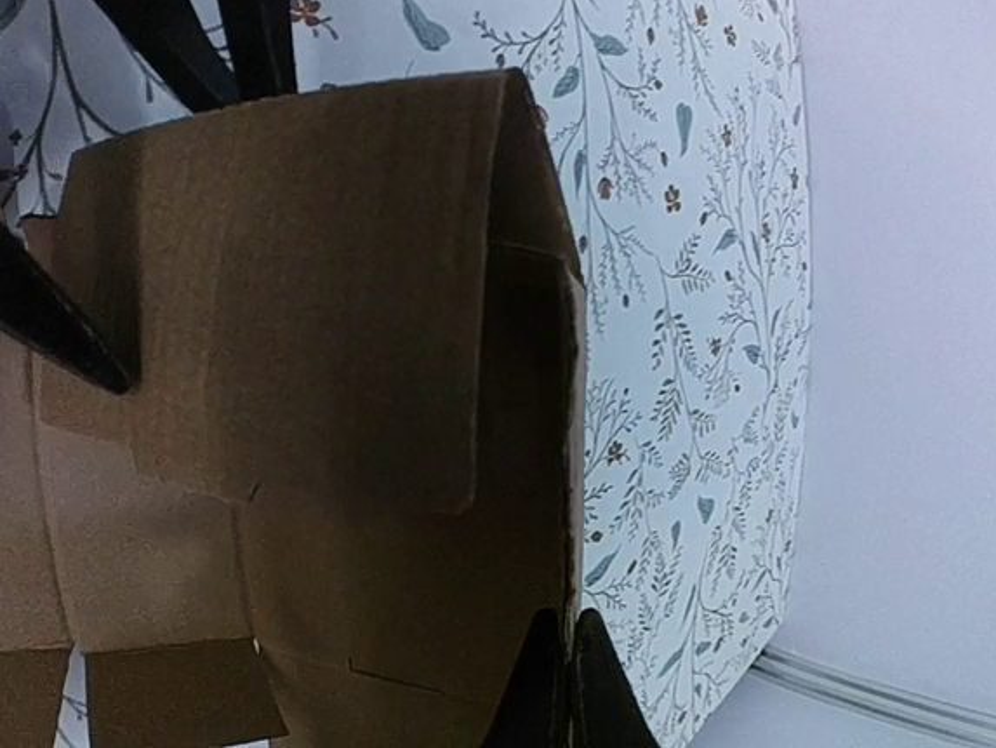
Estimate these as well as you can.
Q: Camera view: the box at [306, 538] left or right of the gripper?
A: Left.
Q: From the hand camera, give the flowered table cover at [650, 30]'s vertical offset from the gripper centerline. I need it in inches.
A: Up by 4.4 inches.
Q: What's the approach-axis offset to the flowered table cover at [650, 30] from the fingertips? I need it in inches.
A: Approximately 10.8 inches.
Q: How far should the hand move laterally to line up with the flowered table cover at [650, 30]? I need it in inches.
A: Right by 2.0 inches.
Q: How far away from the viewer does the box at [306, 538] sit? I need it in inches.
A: Approximately 5.4 inches.
